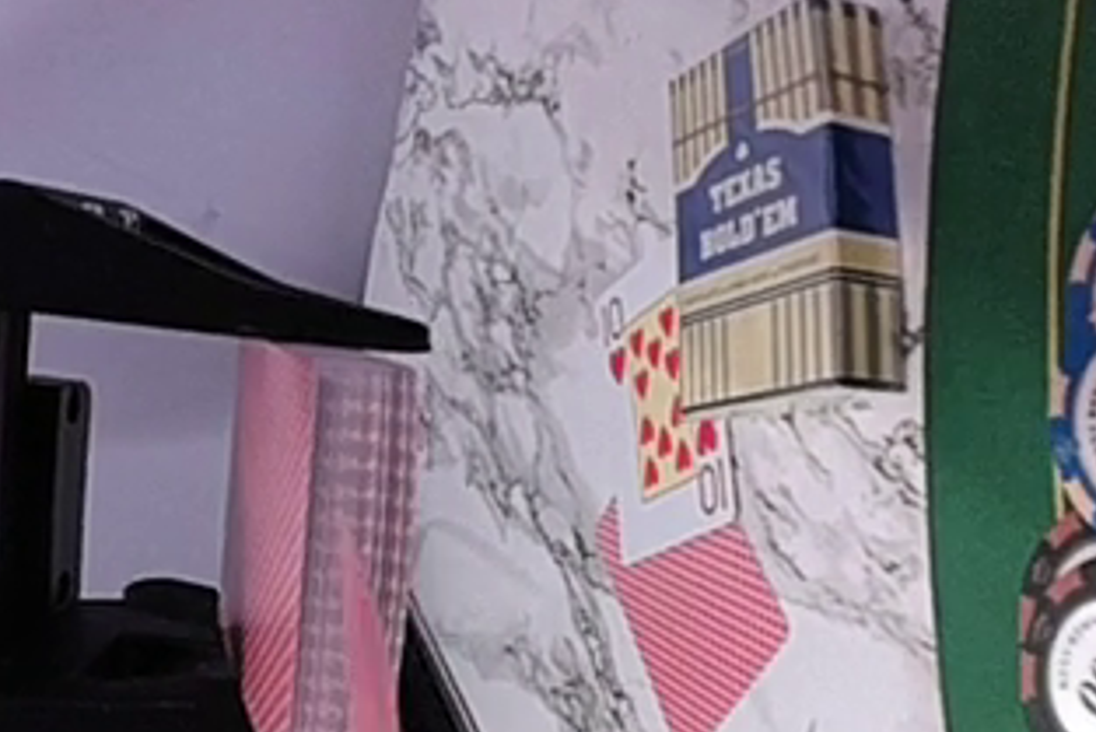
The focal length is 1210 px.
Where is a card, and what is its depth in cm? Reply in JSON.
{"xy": [674, 474], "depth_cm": 33.4}
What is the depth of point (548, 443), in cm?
41.7
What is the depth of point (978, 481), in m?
0.220
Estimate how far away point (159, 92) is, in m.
0.607
